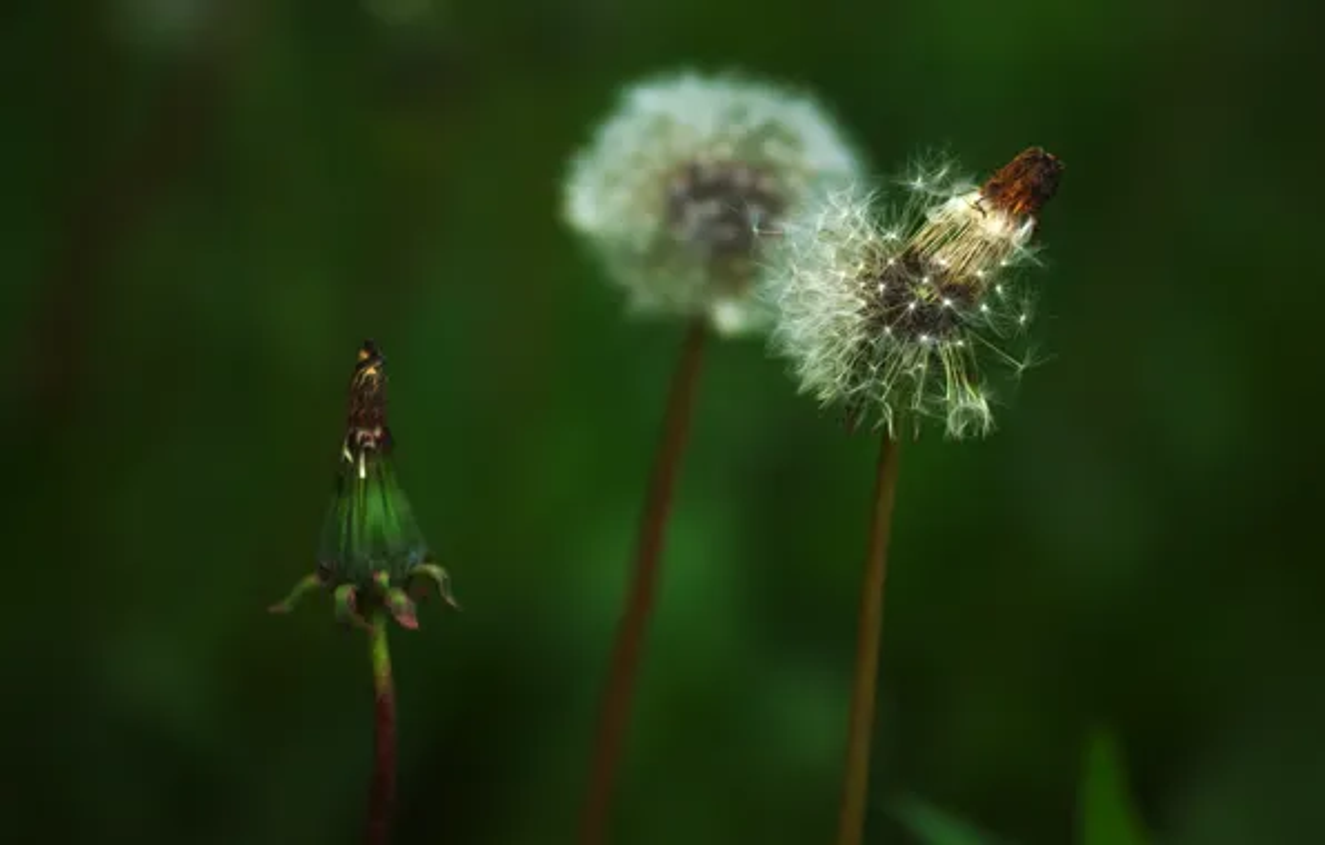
distance from the point at (316, 379) to the white dandelion puff at (910, 294)?
[A] 16 cm
[B] 32 cm
[C] 22 cm
[D] 11 cm
C
distance from the withered dandelion bud at (370, 517) to the dandelion seed at (701, 190)?
[A] 17 cm
[B] 12 cm
B
distance from the point at (763, 726) to the point at (525, 465)?
[A] 8 cm
[B] 16 cm
A
the white dandelion puff at (910, 294) vs the dandelion seed at (701, 190), which is further away
[A] the white dandelion puff
[B] the dandelion seed
B
Report the depth value at the point at (970, 517).
[A] 88 cm
[B] 50 cm
B
Distance of the withered dandelion bud at (370, 517) from the lens?
[A] 130 cm
[B] 61 cm
[C] 28 cm
C
Is the point at (525, 465) less than 20 cm away from where the picture was taken?
[A] Yes
[B] No
B
Taking 120 cm as the threshold, is the point at (316, 379) beyond it from the camera?
[A] Yes
[B] No
B
